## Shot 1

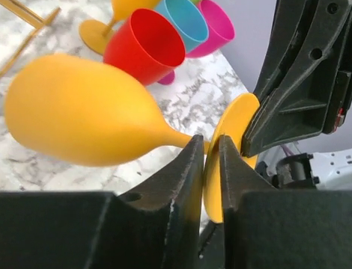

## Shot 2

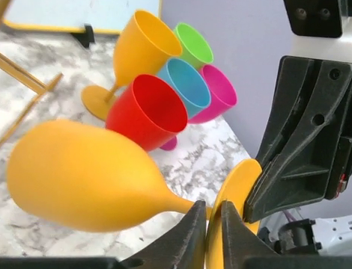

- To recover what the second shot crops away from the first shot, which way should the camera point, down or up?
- down
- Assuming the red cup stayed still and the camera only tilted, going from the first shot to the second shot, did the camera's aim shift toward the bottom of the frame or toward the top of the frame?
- toward the top of the frame
